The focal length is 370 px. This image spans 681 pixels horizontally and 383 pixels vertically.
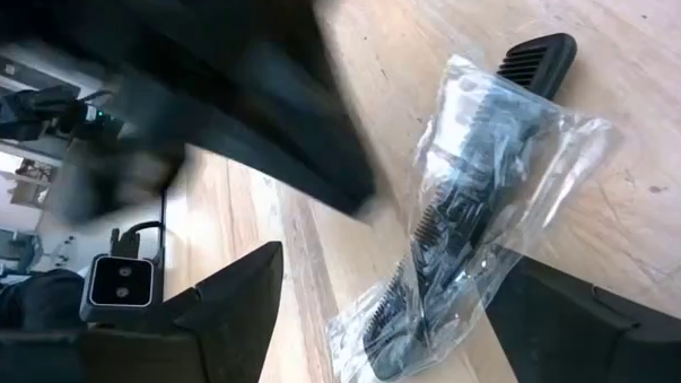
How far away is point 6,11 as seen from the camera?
99mm

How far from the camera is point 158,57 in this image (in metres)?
0.102

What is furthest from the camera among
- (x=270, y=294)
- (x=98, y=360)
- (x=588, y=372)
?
(x=270, y=294)

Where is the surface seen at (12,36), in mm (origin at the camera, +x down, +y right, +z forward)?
(-41, -87, 98)

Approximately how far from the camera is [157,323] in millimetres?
61

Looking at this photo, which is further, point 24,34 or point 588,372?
point 24,34

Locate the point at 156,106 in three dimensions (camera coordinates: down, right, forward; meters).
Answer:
(-0.025, -0.053, 0.107)

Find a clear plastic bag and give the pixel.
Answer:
(464, 191)

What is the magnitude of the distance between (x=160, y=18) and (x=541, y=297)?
118 millimetres

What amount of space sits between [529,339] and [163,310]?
76 mm

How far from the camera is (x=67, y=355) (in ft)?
0.118

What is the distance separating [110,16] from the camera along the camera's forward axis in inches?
3.77

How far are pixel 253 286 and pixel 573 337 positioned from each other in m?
0.064

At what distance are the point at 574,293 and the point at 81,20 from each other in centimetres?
13.2

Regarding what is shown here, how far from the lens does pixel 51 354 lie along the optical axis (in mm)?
36

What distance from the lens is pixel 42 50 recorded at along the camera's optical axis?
99mm

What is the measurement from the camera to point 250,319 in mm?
80

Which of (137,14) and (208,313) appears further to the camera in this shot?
(137,14)
